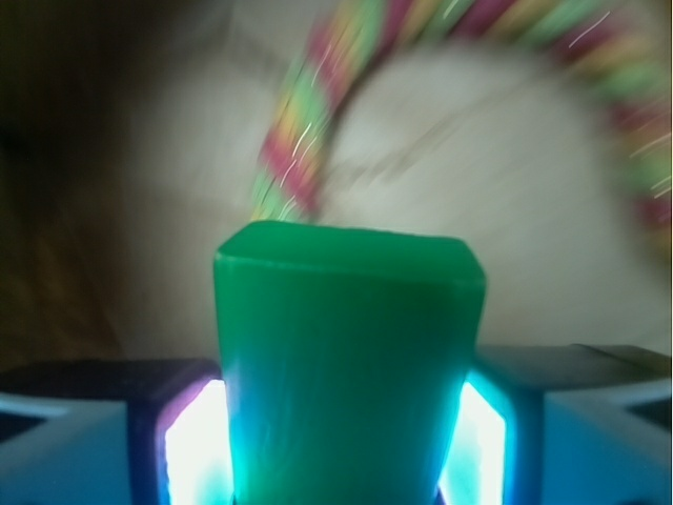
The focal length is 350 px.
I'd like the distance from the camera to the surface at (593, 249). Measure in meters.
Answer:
0.104 meters from the camera.
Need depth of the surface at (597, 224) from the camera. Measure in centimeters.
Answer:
Somewhere near 10.3 centimeters.
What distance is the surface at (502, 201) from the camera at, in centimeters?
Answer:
Looks like 10.6 centimeters.
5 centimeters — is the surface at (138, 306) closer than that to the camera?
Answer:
no
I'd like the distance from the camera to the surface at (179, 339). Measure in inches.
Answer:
4.5 inches or so.
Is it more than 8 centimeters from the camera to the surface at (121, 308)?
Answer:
yes
